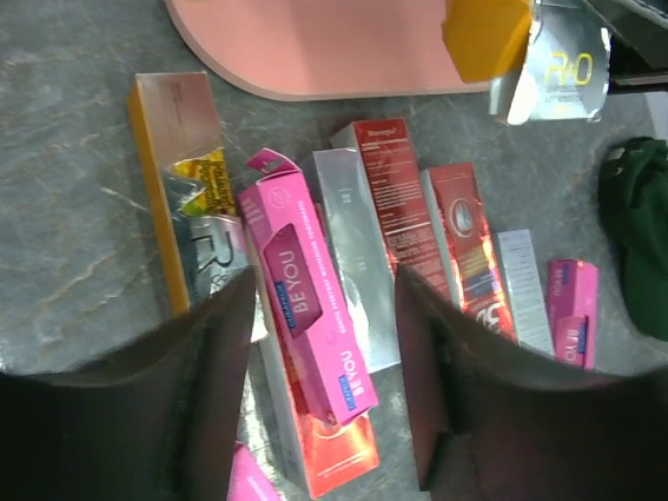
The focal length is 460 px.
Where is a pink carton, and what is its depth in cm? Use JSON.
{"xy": [308, 305], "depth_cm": 29.3}
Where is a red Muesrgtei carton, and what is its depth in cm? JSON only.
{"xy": [452, 191], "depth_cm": 40.6}
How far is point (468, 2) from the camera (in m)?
0.155
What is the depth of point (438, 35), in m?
0.451
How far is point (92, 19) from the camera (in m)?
0.324
